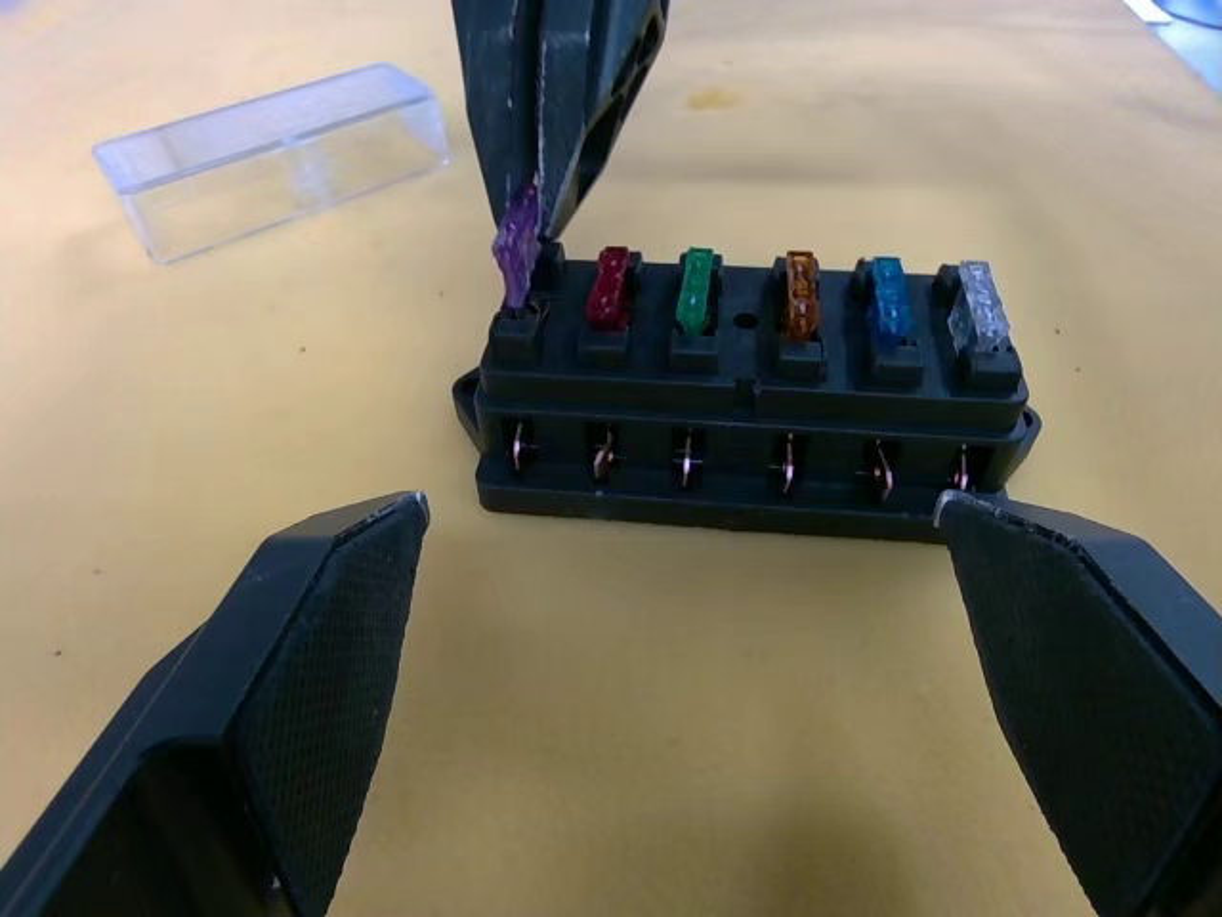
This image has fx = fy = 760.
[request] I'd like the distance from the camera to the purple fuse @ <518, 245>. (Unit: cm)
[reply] 12.9 cm
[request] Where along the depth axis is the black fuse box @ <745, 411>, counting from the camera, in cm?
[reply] 13.0 cm
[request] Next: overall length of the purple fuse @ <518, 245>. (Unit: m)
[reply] 0.019 m
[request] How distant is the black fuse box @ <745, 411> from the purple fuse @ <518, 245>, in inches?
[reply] 1.9 in
